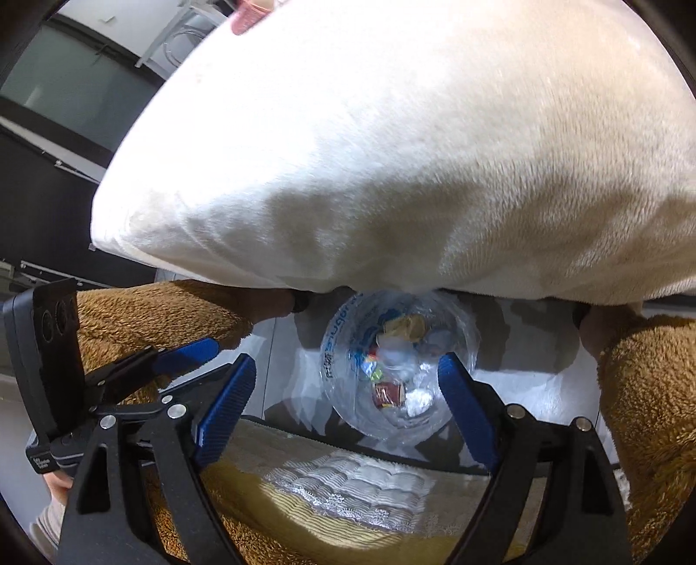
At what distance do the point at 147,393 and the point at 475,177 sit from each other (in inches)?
12.84

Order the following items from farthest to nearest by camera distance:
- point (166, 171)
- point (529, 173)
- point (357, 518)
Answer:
1. point (357, 518)
2. point (166, 171)
3. point (529, 173)

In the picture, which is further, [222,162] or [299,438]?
[299,438]

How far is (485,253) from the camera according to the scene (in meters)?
0.12

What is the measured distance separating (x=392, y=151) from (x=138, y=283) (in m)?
1.46

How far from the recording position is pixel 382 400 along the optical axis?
1.553 ft

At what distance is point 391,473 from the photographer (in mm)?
340

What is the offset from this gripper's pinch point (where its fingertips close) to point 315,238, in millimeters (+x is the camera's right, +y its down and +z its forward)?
(-18, -65, 22)

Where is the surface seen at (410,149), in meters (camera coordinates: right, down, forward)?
(0.024, -0.051, 0.087)

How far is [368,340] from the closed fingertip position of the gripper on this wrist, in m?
0.40

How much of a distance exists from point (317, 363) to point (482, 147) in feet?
1.93

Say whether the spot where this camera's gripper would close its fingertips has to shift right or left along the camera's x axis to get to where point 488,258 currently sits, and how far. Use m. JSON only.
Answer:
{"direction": "right", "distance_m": 0.072}

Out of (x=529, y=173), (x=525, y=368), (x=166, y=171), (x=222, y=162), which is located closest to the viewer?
(x=529, y=173)

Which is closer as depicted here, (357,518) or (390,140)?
(390,140)

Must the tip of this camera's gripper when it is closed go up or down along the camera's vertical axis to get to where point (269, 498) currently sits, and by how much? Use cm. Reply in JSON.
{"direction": "down", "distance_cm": 21.4}

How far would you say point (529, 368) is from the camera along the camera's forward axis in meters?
0.39

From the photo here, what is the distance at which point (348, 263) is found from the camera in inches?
6.81

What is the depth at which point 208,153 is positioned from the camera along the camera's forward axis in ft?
0.47

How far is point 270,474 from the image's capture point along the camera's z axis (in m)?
0.29

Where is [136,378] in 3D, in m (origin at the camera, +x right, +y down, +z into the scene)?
(-0.157, 0.068, 0.148)

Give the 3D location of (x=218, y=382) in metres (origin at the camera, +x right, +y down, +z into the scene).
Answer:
(-0.048, 0.036, 0.090)

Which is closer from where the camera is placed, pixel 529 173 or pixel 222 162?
pixel 529 173

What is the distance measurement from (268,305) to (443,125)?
47.6 centimetres

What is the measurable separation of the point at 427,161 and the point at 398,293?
0.40m

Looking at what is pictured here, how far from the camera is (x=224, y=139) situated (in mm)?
134

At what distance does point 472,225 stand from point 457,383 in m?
0.07

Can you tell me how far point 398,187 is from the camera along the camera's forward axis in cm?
9.9
